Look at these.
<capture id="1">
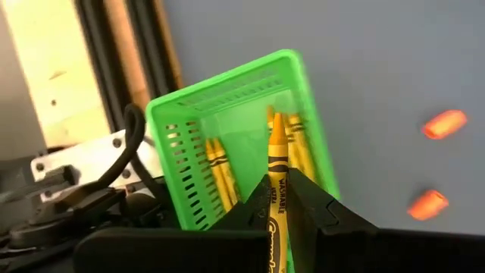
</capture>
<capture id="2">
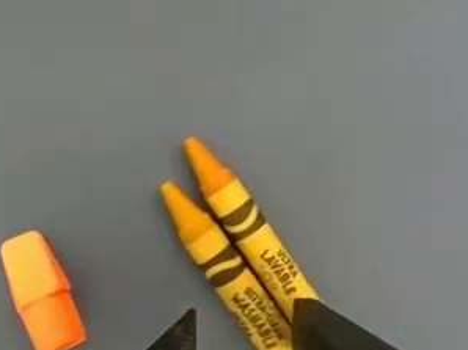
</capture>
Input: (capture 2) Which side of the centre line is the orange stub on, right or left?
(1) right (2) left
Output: (2)
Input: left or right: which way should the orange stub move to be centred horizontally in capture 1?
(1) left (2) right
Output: (1)
